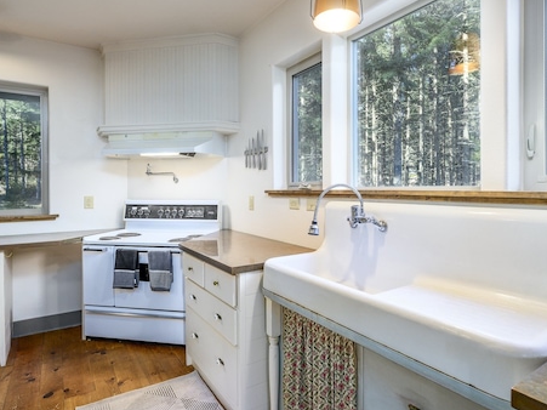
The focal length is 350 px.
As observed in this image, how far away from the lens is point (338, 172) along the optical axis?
195cm

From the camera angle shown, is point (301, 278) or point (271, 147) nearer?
point (301, 278)

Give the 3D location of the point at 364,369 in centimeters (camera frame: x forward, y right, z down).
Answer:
(123, 32, 57)

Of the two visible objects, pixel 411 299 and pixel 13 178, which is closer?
pixel 411 299

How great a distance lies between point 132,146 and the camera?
9.37ft

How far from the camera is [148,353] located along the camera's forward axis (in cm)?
254

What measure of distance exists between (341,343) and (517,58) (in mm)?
1182

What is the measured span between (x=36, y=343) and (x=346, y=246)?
8.26 feet

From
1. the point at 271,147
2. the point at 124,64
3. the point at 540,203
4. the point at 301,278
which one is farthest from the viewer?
the point at 124,64

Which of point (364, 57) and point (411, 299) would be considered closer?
point (411, 299)

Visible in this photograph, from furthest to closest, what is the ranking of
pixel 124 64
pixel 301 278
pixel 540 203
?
pixel 124 64 > pixel 301 278 > pixel 540 203

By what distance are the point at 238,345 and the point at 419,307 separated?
899 millimetres

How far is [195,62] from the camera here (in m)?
2.81

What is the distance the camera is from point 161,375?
7.37ft

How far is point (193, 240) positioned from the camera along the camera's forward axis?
2368 millimetres

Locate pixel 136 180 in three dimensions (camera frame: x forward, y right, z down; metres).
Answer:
(3.28, -1.26, -0.24)

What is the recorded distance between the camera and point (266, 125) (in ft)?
8.32

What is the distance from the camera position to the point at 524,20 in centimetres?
115

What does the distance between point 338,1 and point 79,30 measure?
2.40m

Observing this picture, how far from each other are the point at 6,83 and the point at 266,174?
2.22 meters

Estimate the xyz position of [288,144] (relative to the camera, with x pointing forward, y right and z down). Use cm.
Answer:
(248, 11, -43)

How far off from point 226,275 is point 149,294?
1.10m

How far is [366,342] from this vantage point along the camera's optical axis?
3.43ft
